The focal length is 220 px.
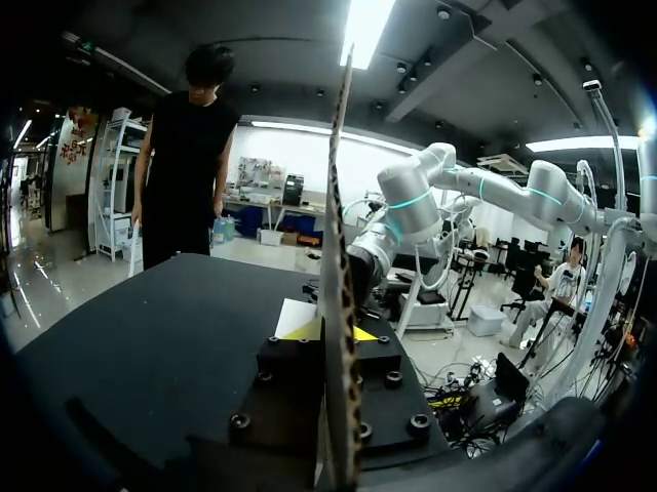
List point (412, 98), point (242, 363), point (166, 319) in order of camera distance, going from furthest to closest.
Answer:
1. point (412, 98)
2. point (166, 319)
3. point (242, 363)

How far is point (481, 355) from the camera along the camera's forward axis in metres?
1.37

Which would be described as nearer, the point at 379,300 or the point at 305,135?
the point at 379,300

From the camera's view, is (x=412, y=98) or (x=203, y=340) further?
(x=412, y=98)

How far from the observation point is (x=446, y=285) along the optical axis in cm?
207.1

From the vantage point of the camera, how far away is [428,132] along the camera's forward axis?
4.20 m

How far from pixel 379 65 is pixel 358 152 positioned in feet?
7.24

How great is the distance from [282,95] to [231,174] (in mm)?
2176

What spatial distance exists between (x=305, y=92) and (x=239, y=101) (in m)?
1.55

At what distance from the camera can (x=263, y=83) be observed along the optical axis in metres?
3.57

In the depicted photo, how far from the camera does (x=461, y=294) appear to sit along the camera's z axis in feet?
8.28

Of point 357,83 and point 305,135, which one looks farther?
point 305,135

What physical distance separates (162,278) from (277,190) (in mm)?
4470

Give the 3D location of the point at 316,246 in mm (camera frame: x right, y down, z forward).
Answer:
(-281, 123, 4484)

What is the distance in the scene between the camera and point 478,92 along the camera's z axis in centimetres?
227.6

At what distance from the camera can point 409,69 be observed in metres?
2.38

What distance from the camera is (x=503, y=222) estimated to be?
4427 millimetres

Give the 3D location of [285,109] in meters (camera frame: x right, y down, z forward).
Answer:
(-0.970, -2.880, 4.053)

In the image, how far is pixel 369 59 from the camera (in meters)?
1.54

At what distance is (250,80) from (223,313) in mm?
4865

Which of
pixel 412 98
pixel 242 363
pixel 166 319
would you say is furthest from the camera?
pixel 412 98

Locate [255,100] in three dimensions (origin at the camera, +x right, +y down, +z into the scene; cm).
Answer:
(-170.4, -317.2, 396.6)

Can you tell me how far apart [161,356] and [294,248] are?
12.738 ft
